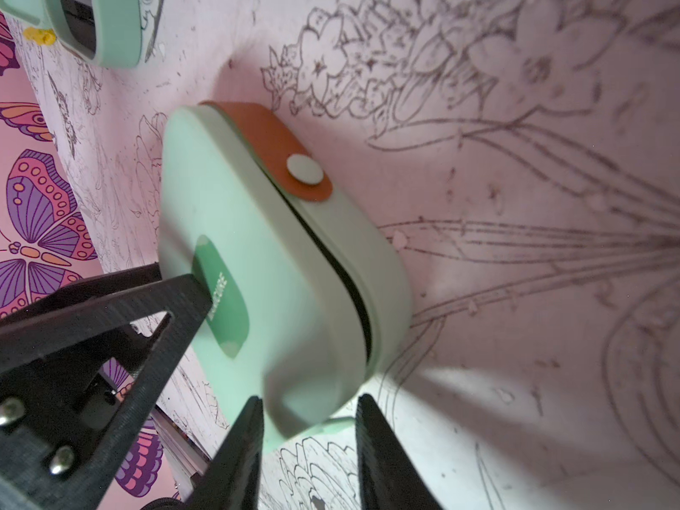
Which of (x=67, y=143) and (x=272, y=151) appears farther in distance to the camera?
(x=67, y=143)

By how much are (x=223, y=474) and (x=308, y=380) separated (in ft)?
0.099

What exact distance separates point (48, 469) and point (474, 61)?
154mm

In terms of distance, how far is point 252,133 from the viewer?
0.089 metres

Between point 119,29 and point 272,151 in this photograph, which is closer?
point 272,151

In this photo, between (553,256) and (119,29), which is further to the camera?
(119,29)

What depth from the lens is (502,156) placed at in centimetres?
6.6

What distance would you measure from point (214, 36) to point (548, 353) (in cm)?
14.6

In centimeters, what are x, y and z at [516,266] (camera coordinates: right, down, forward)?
(4.0, 0.2, 7.1)

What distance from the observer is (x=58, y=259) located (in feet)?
1.405

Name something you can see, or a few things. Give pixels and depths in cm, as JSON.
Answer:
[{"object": "case", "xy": [269, 247], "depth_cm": 7.9}]

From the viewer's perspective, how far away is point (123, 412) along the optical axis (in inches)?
3.58

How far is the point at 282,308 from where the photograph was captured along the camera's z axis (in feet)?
0.270

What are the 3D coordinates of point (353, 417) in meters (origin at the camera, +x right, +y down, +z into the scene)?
(0.005, 0.066, 0.127)

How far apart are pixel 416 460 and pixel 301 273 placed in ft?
0.274

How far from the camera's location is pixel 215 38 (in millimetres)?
108

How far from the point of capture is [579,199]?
6.1cm

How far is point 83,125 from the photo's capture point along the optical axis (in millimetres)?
259
